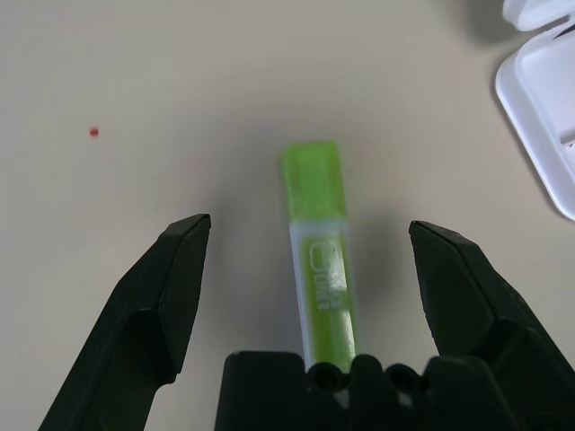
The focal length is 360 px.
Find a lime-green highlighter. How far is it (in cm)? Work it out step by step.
Pixel: (310, 165)
Endpoints: (294, 261), (350, 254)
Span in the image = √((350 − 294)² + (261 − 254)²) = 56 px
Real span ≈ 2.4 cm
Depth = focal length × real span / span in the image = 360 × 2.4 / 56 = 15.4 cm
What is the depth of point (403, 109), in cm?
15.9
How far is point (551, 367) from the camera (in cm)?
6.6
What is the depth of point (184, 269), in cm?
9.9
